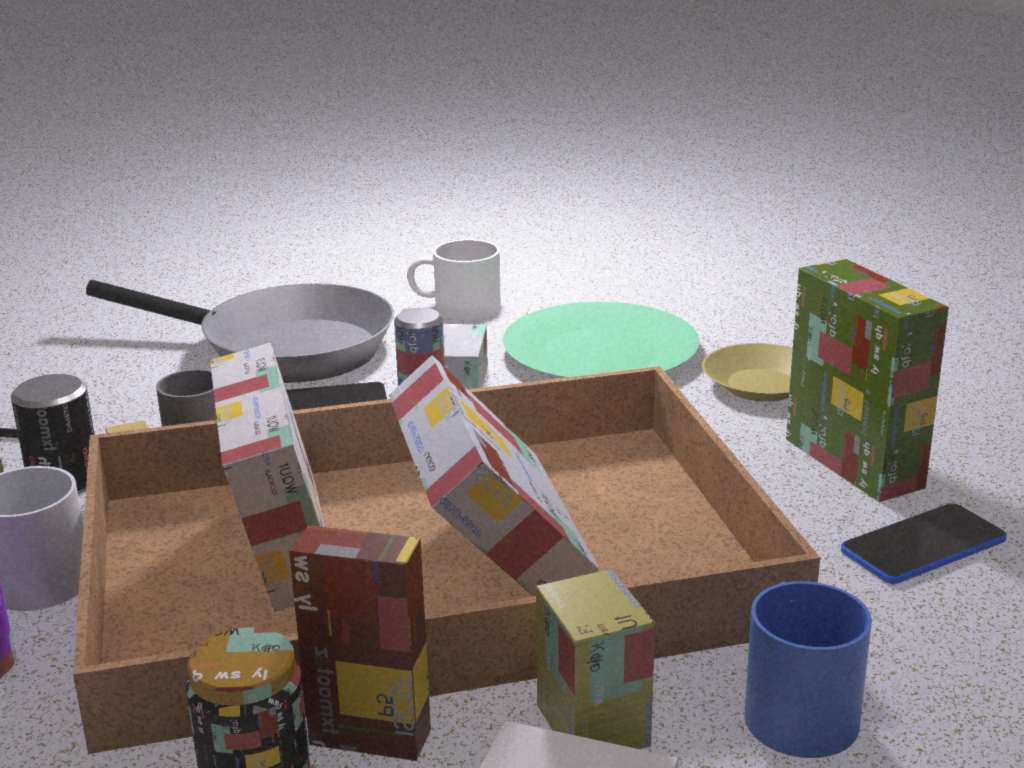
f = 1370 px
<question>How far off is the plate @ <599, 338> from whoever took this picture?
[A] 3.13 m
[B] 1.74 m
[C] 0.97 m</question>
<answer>[B]</answer>
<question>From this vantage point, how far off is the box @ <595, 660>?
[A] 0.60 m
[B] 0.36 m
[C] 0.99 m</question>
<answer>[C]</answer>
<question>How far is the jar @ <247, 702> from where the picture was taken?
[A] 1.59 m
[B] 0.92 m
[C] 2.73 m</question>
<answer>[B]</answer>
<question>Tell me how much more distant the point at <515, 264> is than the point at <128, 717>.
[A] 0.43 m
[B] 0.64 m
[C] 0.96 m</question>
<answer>[C]</answer>
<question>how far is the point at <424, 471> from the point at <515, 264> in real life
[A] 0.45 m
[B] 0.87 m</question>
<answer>[B]</answer>
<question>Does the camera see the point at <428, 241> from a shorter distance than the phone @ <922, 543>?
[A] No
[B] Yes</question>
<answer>[A]</answer>
